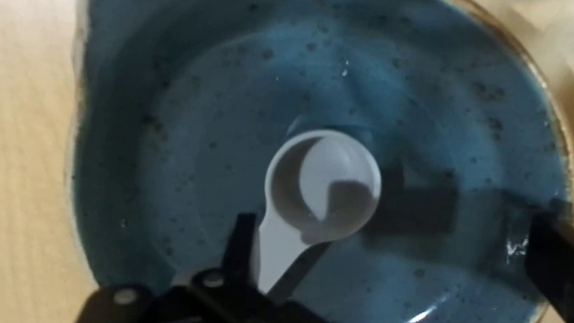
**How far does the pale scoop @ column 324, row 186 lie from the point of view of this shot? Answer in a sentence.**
The pale scoop @ column 324, row 186 sits 19.6 cm from the camera.

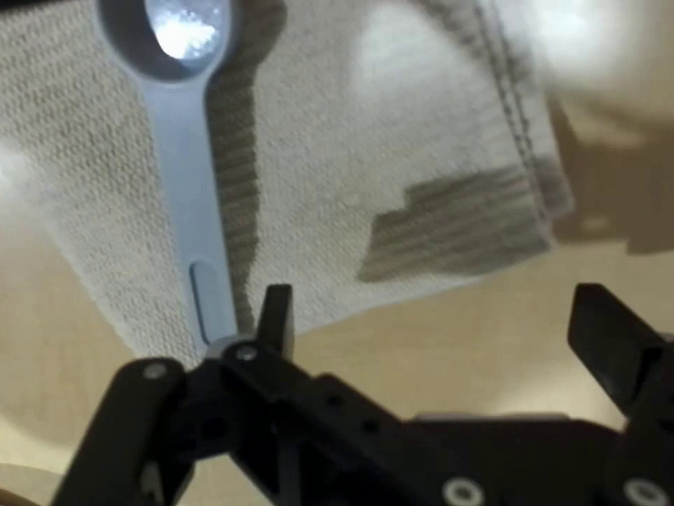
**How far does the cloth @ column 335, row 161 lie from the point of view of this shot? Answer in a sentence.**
The cloth @ column 335, row 161 sits 18.5 cm from the camera.

